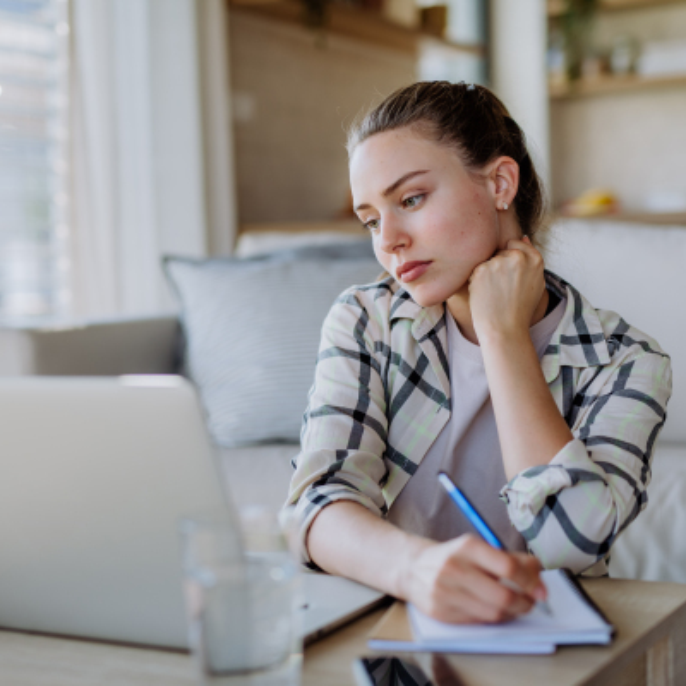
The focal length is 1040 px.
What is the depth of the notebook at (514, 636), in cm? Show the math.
Edges: (368, 642), (596, 605)
Physical size ≈ 15.9 cm
Size in pixels = √((596 - 368)² + (642 - 605)²) = 231 px
Distance from the camera = focal length · physical size / size in pixels = 1040 · 15.9 / 231 = 71.6 cm
